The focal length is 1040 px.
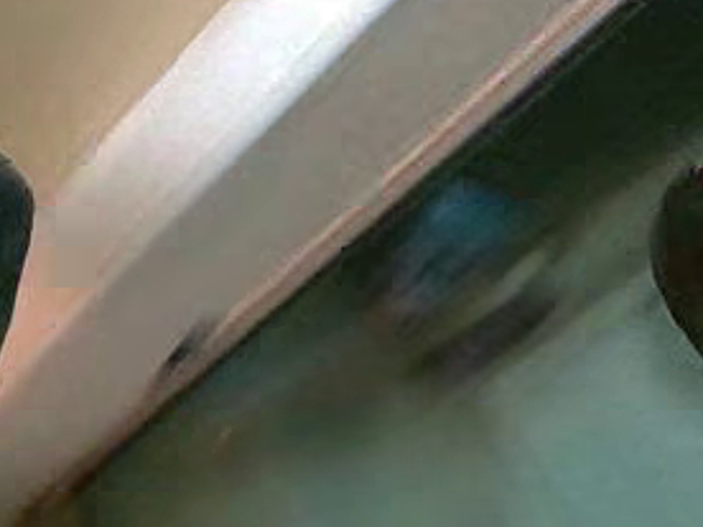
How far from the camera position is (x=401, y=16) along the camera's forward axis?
1.852 feet

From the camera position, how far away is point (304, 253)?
2.512 ft

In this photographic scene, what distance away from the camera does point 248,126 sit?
57.7 centimetres

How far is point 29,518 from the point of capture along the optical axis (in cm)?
88.4

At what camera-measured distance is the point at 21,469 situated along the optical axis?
857 mm

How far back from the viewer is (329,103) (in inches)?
24.00
